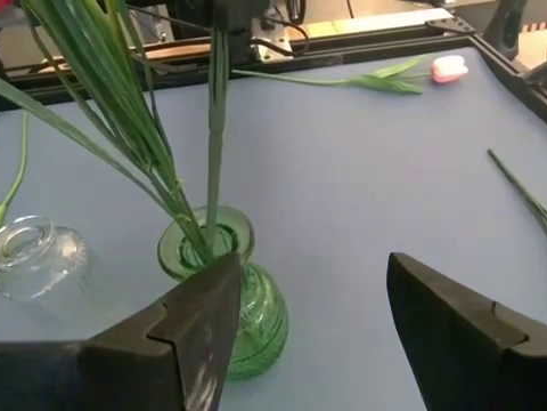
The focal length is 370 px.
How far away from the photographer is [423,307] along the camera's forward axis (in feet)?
0.27

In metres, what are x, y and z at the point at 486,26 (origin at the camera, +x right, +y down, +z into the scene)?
(1.466, -1.231, 2.483)

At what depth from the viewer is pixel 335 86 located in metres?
0.54

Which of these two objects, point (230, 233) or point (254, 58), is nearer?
point (230, 233)

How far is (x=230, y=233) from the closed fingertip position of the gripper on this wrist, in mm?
97

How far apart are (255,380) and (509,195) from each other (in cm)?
30.8

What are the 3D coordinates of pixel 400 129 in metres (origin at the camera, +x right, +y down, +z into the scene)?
(0.160, -0.095, 0.457)

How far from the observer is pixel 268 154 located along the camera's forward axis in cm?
44.6

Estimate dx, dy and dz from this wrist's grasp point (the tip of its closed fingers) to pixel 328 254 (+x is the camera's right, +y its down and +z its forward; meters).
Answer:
(0.038, 0.026, 0.231)

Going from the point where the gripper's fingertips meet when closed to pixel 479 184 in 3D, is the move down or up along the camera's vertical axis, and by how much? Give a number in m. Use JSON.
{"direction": "up", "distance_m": 0.042}

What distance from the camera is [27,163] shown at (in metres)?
0.47

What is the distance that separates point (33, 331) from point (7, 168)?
0.847 ft

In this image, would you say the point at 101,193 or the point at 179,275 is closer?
the point at 179,275

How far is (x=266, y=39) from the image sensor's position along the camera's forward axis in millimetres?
582

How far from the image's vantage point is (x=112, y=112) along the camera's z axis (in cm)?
13.7

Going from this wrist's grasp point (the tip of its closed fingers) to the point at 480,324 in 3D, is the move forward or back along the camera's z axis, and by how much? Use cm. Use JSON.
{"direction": "back", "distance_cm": 4.5}

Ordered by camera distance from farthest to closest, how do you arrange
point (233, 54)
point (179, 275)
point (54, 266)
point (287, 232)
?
point (233, 54)
point (287, 232)
point (54, 266)
point (179, 275)

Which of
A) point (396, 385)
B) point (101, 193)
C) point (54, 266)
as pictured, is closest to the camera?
point (54, 266)

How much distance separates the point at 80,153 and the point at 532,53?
2.78 metres

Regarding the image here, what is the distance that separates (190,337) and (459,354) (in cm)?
5.0

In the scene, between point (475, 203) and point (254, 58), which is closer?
point (475, 203)

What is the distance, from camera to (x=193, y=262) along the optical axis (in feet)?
0.62

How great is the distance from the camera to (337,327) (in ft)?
0.96

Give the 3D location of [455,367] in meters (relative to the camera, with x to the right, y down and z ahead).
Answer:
(0.035, 0.031, 0.070)

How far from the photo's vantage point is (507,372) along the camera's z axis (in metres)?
0.06

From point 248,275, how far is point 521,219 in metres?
0.29

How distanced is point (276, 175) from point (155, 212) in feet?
0.45
